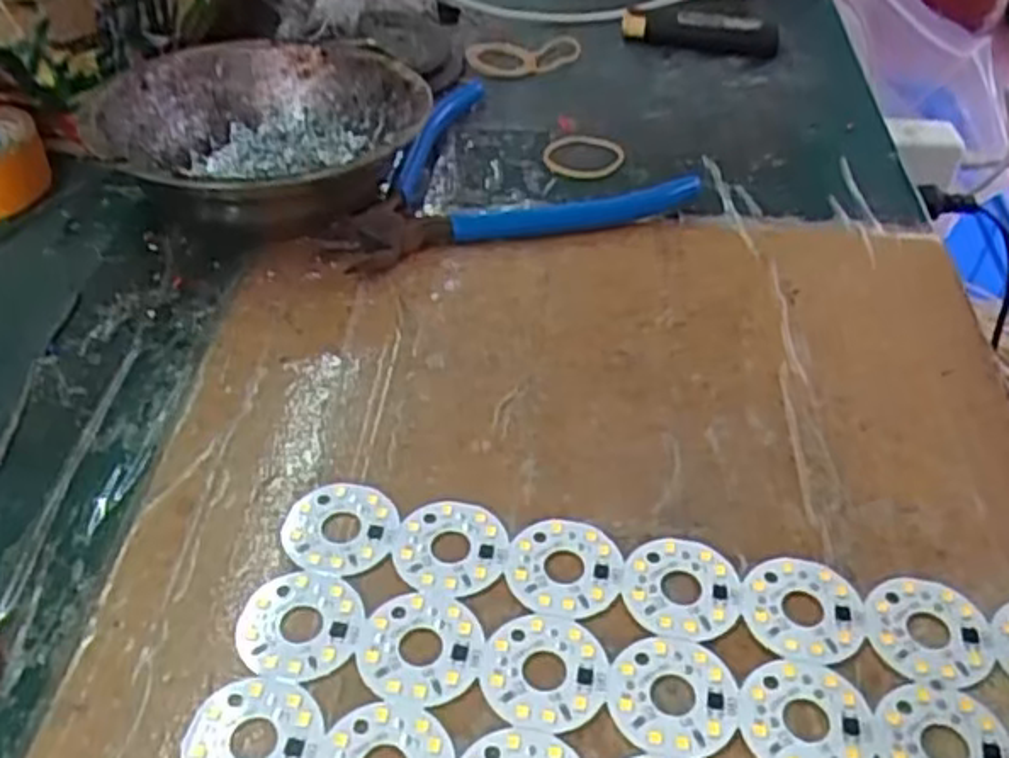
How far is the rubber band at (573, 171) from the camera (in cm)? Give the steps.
Edge pixels: (542, 152), (623, 163)
Real size across the view ≈ 3.5 cm
Size in pixels = √((623 − 542)² + (163 − 152)²) = 82 px
Focal length ≈ 950 px
Distance = focal length × real size ÷ size in pixels = 950 × 3.5 ÷ 82 = 40.5 cm
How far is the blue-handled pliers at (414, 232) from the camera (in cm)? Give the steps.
Edge pixels: (325, 251), (701, 178)
Real size across the view ≈ 16.0 cm
Size in pixels = √((701 − 325)² + (251 − 178)²) = 383 px
Distance = focal length × real size ÷ size in pixels = 950 × 16.0 ÷ 383 = 39.7 cm
